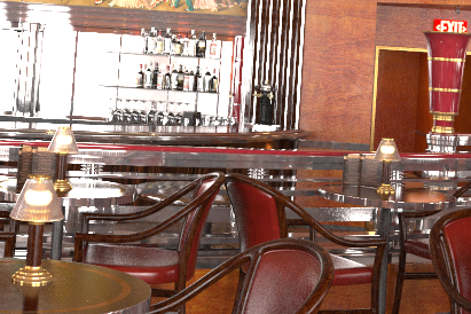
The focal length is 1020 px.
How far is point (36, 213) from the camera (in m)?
2.406
